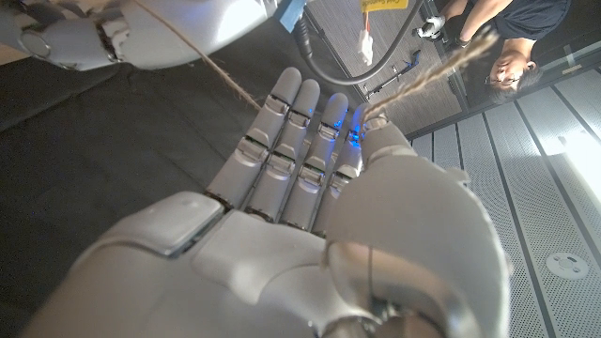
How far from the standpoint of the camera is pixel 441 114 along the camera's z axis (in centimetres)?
200.9

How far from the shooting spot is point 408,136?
2268 mm

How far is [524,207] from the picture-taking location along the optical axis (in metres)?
1.129

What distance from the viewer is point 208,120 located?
0.550m

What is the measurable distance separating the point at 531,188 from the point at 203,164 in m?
1.661

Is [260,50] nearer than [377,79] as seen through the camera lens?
Yes

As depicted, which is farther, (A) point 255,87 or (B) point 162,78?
(A) point 255,87

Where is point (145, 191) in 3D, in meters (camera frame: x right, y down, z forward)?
(-0.330, 0.028, 0.434)

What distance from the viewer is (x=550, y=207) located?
1.056 metres

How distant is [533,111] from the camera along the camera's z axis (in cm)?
148.9

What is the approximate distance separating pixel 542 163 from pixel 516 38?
687 mm

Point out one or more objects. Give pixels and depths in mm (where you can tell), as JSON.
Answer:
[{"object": "thin tan strand", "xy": [214, 68]}, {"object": "person", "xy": [521, 38], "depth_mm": 1165}]

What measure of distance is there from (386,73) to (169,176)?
205.2 cm

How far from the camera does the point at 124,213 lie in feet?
1.332

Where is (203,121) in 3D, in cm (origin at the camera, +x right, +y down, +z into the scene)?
(-26.2, -13.1, 54.2)

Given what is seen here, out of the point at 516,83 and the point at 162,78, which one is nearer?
the point at 162,78

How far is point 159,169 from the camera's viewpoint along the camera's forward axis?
1.496 feet

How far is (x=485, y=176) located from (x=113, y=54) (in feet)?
6.078
